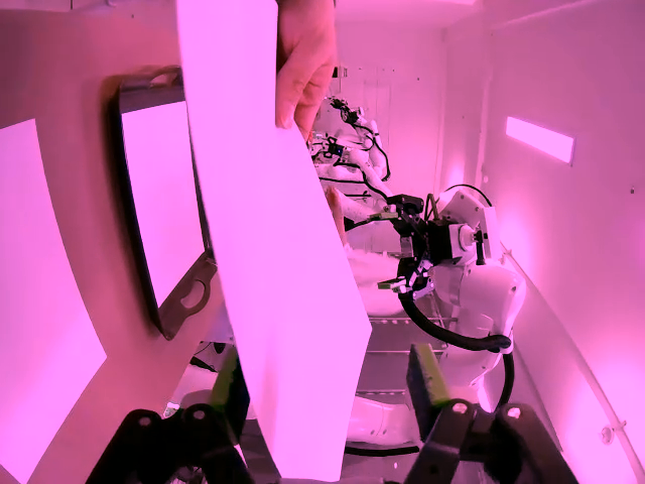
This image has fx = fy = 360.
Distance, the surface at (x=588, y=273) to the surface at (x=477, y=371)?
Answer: 6.0 feet
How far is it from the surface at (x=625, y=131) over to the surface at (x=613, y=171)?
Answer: 0.9 feet
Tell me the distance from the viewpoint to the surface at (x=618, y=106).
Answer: 4.8 feet
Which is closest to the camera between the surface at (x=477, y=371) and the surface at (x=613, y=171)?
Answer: The surface at (x=477, y=371)
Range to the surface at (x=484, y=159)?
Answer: 11.8 feet
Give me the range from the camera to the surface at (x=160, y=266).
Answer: 1.8 feet
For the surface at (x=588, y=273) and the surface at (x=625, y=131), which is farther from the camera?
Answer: The surface at (x=588, y=273)
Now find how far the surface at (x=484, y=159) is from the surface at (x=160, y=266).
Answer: 12.5 feet
